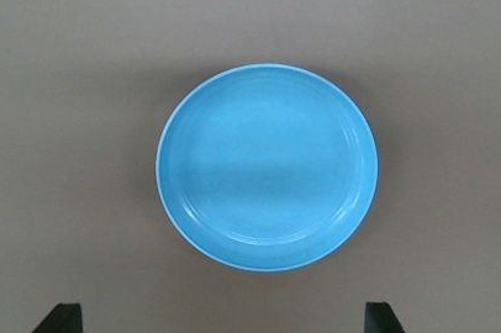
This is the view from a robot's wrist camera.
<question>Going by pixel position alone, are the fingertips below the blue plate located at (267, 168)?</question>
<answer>Yes.</answer>
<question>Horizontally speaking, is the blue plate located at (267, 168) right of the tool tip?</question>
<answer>Yes.</answer>
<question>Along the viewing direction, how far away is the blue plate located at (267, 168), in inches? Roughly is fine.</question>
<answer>Approx. 18 in.</answer>
